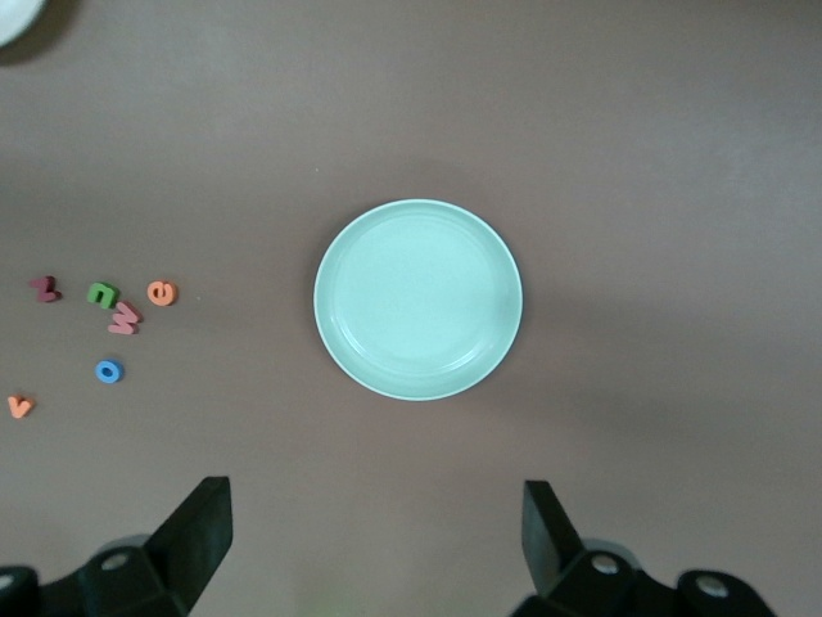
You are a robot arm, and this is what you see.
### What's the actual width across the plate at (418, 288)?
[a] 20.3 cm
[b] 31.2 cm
a

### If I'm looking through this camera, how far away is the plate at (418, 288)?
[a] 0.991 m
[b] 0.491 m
b

